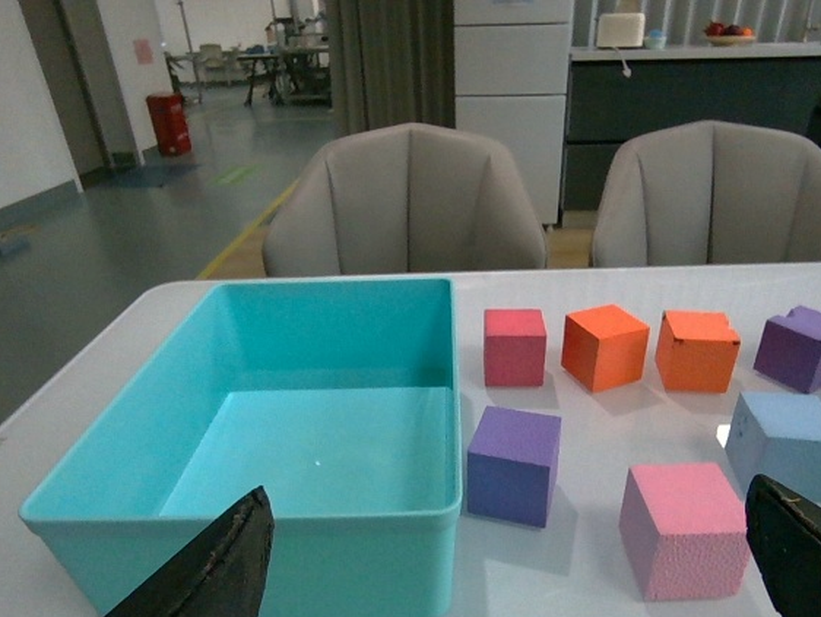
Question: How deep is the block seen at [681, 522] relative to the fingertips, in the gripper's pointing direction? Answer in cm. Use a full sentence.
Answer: The along-axis distance from the fingertips to the block seen at [681, 522] works out to 17.0 centimetres.

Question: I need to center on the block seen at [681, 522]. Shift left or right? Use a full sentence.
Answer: With respect to the fingers, the block seen at [681, 522] is located on the right.

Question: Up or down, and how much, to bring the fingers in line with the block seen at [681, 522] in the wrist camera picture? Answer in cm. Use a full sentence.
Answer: The up/down offset of the block seen at [681, 522] from the tool axis, in the tool frame, is 18.4 centimetres down.

